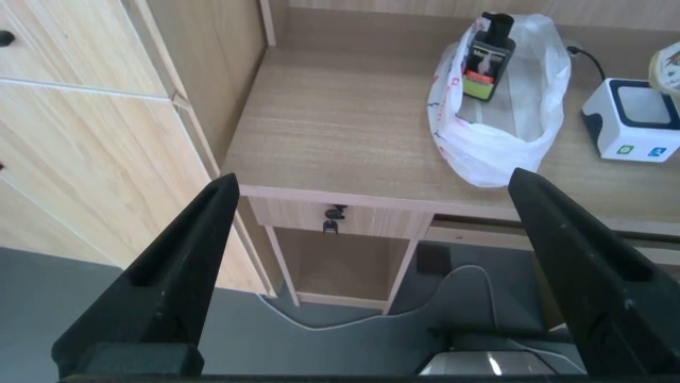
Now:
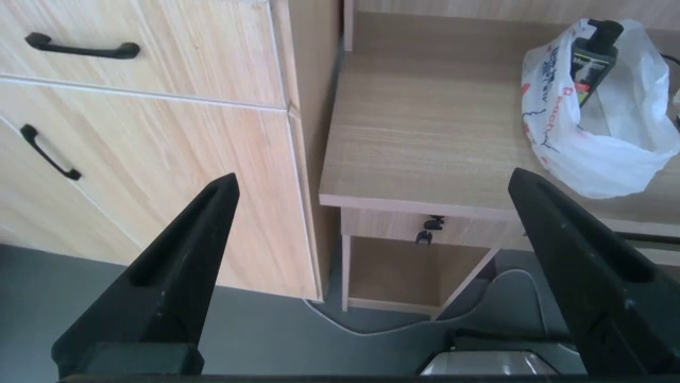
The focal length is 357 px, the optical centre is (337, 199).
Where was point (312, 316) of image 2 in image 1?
[268, 311]
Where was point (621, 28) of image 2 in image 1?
[511, 20]
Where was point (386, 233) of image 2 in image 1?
[298, 223]
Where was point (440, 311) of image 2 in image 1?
[388, 305]
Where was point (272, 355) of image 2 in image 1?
[223, 349]
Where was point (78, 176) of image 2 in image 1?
[1, 167]
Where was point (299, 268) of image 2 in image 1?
[238, 261]
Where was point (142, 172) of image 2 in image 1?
[61, 163]
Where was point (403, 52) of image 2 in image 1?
[326, 47]
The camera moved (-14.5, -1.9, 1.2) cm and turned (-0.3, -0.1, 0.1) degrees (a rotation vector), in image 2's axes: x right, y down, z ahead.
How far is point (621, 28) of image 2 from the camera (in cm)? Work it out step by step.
In image 1: (511, 20)
Lens distortion: small
Corrected for the turn = (511, 20) rotated by (0.3, 0.1, -0.1) degrees = (512, 17)
Parallax in x = 512 - 621 = -109 px
Pixels from centre = 512 - 337 = 175 px
Depth = (focal length * move right - pixels from centre * move ahead) / parallax = (357 * (-14.5) - 175 * 1.2) / (-109) = (-5176.5 - 210) / (-109) = -5386.5 / (-109) = 49.4 cm
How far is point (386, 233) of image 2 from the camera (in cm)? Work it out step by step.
In image 1: (298, 223)
Lens distortion: small
Corrected for the turn = (298, 223) rotated by (0.3, 0.1, -0.1) degrees = (299, 221)
Parallax in x = 299 - 386 = -87 px
Pixels from centre = 299 - 337 = -38 px
Depth = (focal length * move right - pixels from centre * move ahead) / parallax = (357 * (-14.5) - (-38) * 1.2) / (-87) = (-5176.5 - (-45.6)) / (-87) = -5130.9 / (-87) = 59.0 cm
